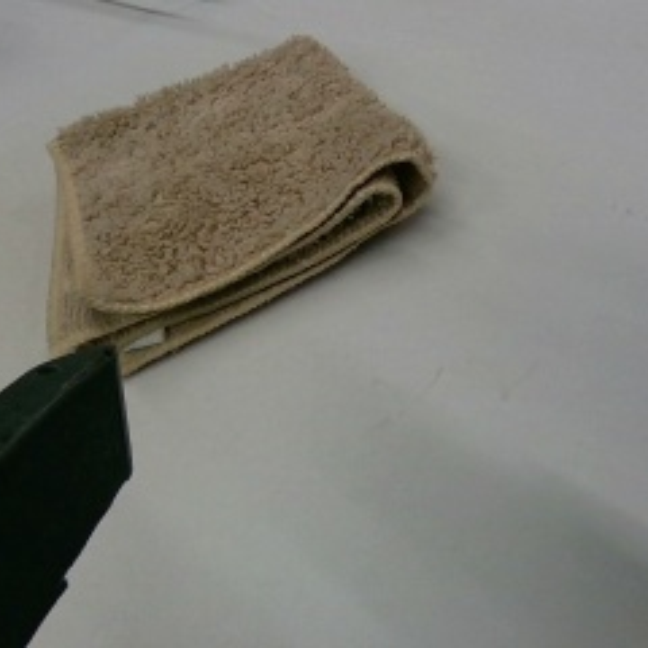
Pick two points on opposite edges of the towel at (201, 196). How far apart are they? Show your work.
Real span ≈ 13.3 cm
Endpoints: (50, 276), (381, 103)
Span in pixels = √((381 - 50)² + (276 - 103)²) = 373 px
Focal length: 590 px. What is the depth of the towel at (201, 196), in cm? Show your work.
Depth = focal length × real span / span in pixels = 590 × 13.3 / 373 = 21.0 cm
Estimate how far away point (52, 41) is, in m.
0.381
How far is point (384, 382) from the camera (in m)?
0.162
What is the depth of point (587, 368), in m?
0.150
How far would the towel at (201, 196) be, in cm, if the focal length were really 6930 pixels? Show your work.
Depth = focal length × real span / span in pixels = 6930 × 13.3 / 373 = 247.1 cm
